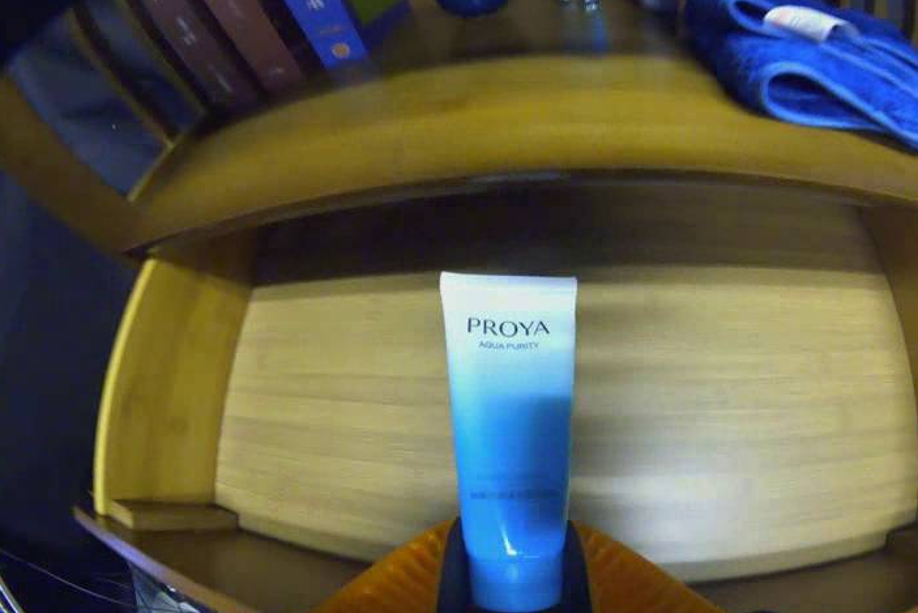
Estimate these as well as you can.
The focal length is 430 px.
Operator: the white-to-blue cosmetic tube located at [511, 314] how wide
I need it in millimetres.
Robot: 32
